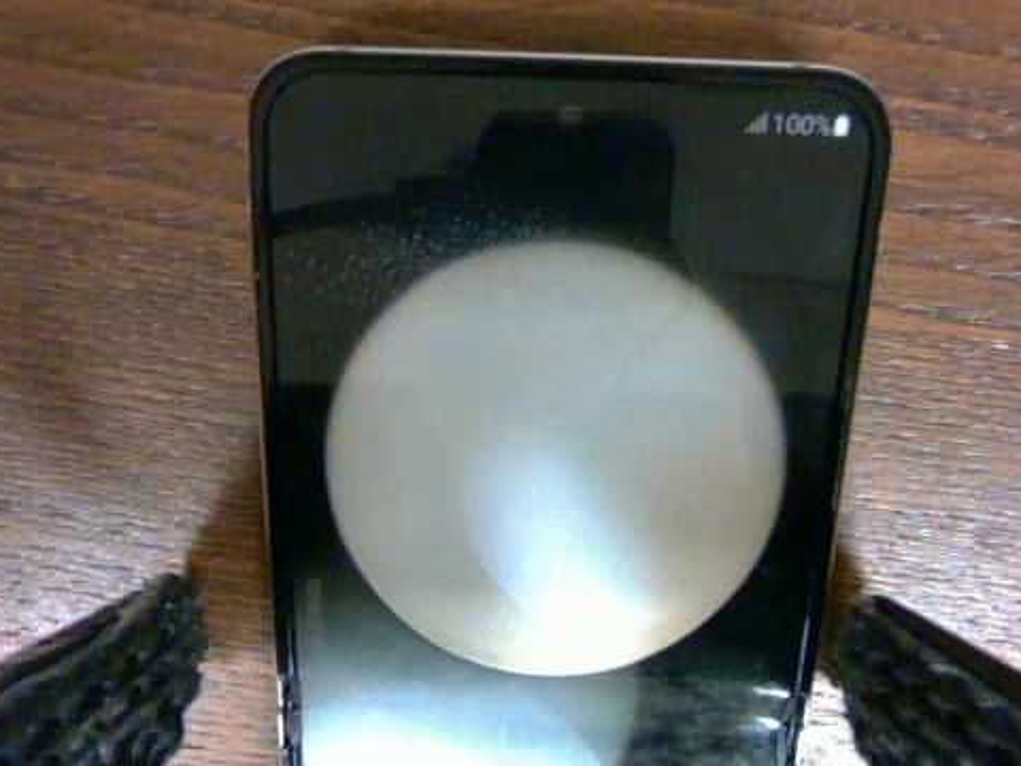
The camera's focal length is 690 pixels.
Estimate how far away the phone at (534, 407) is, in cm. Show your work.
True size ≈ 7.3 cm
Endpoints: (264, 407), (849, 407)
Size in pixels = 849 − 264 = 585 px
Distance from the camera = focal length × true size ÷ size in pixels = 690 × 7.3 ÷ 585 = 8.6 cm
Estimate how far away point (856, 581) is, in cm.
9.8
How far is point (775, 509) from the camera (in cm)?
8.8
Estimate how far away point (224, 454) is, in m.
0.094
